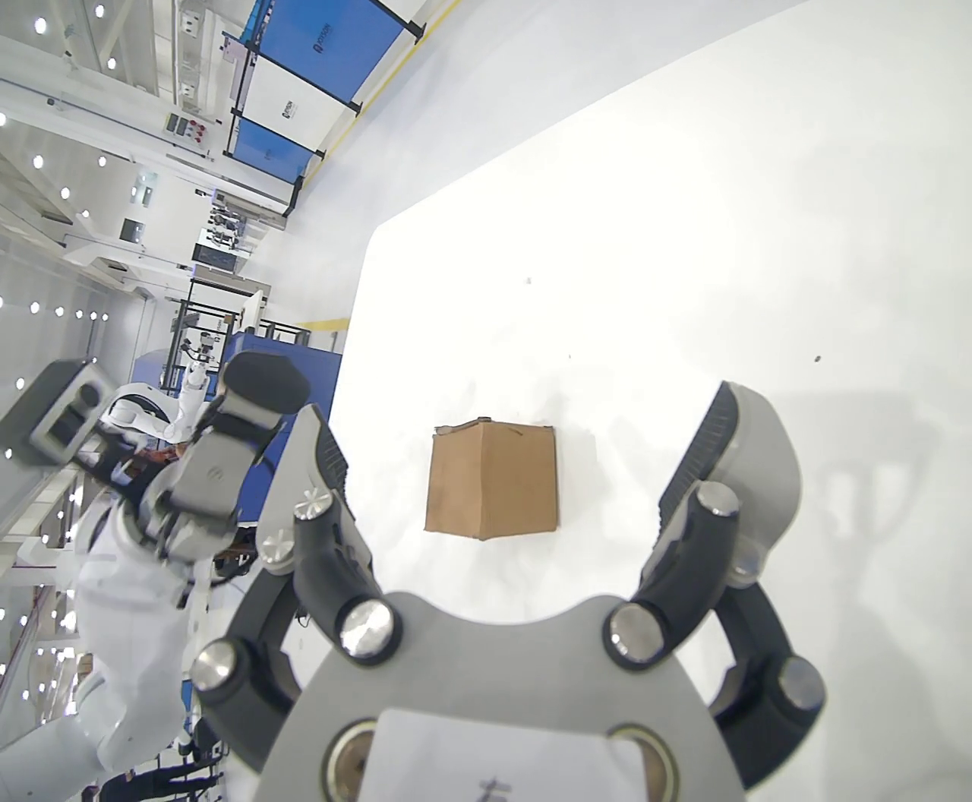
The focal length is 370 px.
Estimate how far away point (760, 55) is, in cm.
24.1
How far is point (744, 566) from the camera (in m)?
0.073
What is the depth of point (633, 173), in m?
0.308
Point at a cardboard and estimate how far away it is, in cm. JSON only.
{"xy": [490, 475], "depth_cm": 27.2}
